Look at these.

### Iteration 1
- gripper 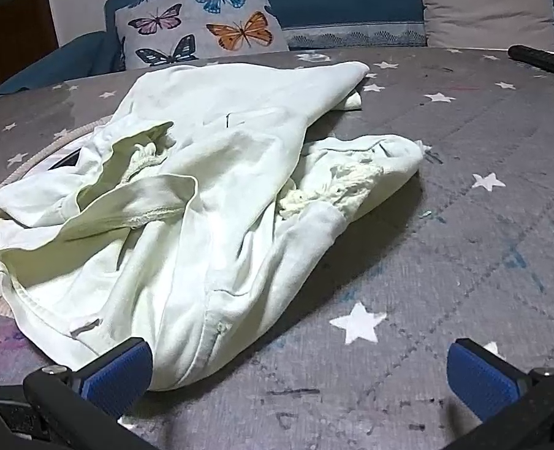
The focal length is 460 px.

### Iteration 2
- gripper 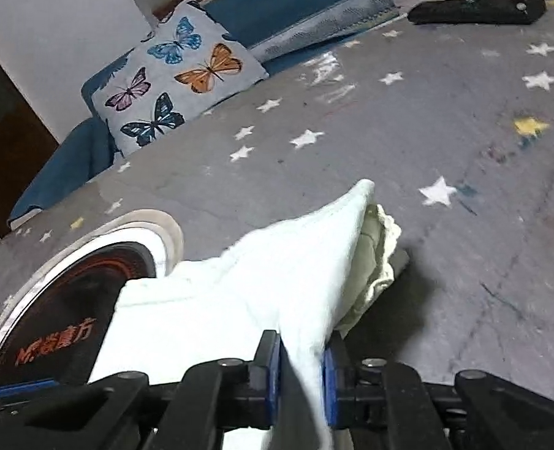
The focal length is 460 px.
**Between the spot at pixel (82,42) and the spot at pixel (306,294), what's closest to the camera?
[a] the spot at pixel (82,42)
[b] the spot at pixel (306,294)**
b

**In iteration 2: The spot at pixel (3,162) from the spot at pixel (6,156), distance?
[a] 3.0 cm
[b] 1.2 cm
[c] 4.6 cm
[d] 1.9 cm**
c

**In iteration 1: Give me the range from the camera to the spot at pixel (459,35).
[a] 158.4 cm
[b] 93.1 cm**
a

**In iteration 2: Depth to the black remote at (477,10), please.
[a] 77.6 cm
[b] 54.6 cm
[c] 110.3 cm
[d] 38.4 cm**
d

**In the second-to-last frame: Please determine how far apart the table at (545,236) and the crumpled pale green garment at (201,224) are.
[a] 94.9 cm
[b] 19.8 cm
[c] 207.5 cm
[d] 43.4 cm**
b

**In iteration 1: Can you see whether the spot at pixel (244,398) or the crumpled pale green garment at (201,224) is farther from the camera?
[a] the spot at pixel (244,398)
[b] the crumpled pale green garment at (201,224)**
b

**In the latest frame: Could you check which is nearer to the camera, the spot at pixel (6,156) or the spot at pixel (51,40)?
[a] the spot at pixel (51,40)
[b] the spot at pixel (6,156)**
a

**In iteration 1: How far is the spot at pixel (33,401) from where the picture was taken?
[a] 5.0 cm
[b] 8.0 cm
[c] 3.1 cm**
b

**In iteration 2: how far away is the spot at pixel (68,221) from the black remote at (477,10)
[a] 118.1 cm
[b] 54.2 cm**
b

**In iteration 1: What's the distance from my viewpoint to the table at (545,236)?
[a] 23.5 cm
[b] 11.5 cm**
a

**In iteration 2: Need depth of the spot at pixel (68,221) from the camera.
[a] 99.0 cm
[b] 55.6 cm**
b

